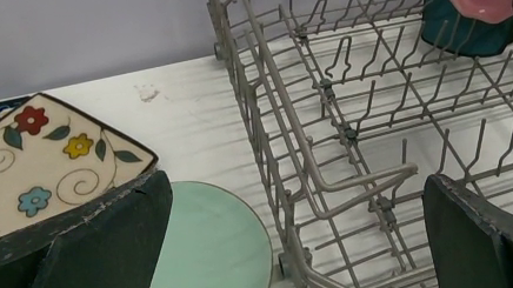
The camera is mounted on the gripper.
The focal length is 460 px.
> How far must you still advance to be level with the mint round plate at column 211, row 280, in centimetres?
The mint round plate at column 211, row 280: 9.5cm.
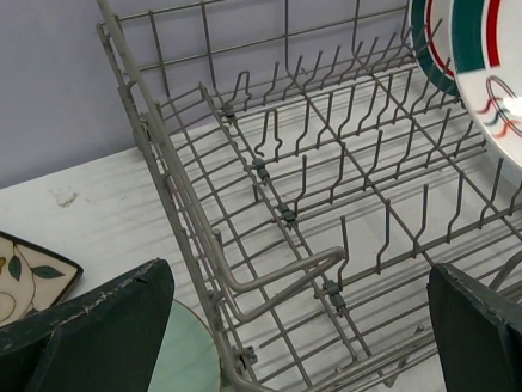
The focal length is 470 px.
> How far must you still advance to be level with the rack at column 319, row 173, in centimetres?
The rack at column 319, row 173: 33.8cm.
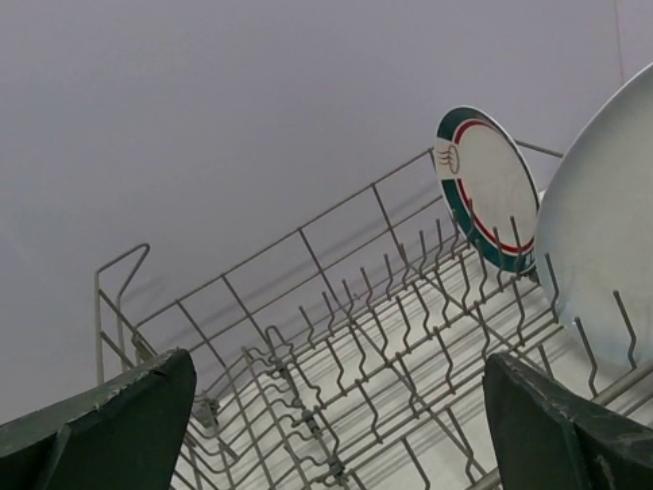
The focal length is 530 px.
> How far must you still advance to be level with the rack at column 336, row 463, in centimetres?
The rack at column 336, row 463: 13.2cm.
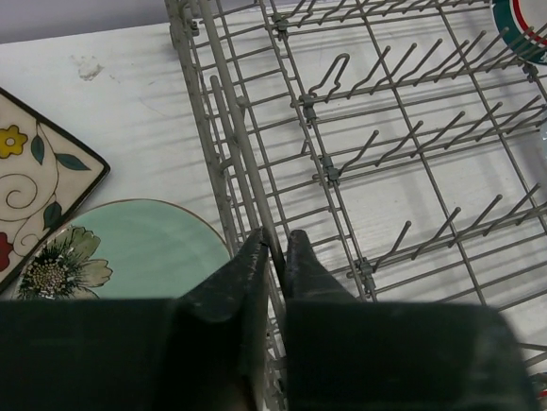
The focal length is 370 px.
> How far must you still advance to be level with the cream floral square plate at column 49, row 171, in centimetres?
The cream floral square plate at column 49, row 171: 16.8cm.
